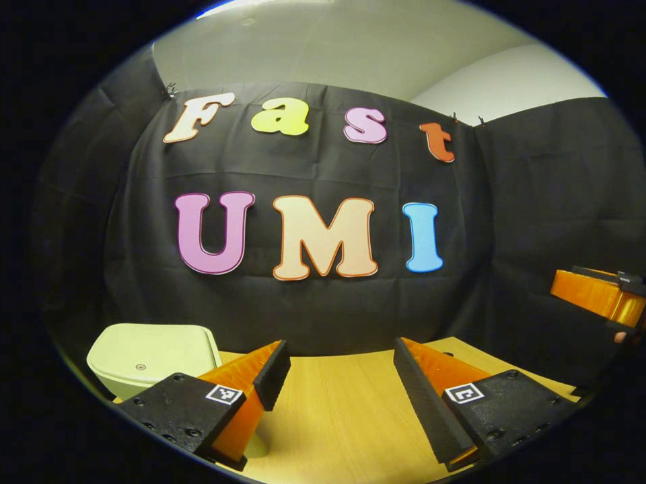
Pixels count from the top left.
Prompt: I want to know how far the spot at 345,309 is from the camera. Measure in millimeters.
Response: about 670 mm

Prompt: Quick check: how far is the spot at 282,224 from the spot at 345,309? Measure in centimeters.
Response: about 37.4 cm

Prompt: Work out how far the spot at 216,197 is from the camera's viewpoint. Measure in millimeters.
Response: about 637 mm

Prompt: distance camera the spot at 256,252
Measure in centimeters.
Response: about 64.8 cm

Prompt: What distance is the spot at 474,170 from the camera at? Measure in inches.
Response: about 28.8 in

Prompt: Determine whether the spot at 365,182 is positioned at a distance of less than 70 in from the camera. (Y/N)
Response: Y

